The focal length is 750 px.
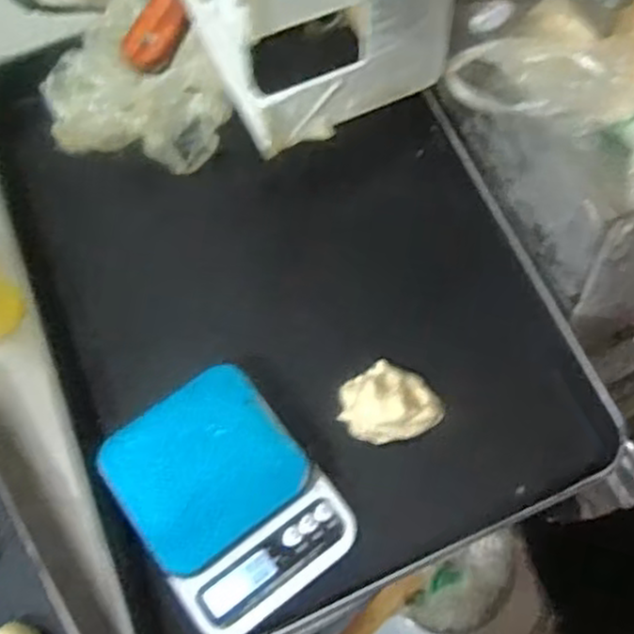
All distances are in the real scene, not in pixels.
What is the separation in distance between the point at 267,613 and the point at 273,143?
1.136 ft

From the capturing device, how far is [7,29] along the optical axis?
79.5 centimetres

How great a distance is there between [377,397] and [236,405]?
11.7 cm

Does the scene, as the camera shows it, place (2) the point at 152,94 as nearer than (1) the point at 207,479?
No

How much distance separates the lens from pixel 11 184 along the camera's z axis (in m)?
0.741

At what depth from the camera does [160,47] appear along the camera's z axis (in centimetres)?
54.6

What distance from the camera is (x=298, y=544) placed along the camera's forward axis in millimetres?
592

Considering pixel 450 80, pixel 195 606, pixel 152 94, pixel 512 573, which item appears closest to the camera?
pixel 450 80

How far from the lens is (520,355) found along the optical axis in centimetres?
74.4

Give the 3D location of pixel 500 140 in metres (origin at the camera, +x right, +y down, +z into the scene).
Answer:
(0.154, -0.146, 0.607)

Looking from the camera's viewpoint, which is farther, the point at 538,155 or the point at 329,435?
the point at 329,435

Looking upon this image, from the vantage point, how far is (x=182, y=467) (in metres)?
0.615

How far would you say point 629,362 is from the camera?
0.748 metres

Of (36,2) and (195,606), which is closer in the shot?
(195,606)

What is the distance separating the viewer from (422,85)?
1.643ft

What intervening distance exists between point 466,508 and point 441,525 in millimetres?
30

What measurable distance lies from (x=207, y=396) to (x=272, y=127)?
25.1 cm

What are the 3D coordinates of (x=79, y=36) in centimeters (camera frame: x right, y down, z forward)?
(-22.6, -27.5, 78.8)

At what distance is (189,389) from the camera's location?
636 mm

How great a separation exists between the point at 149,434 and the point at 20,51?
0.424m

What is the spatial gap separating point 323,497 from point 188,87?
419 millimetres

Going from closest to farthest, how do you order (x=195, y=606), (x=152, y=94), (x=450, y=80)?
1. (x=450, y=80)
2. (x=195, y=606)
3. (x=152, y=94)

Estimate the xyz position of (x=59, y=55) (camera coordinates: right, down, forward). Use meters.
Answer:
(-0.249, -0.260, 0.803)
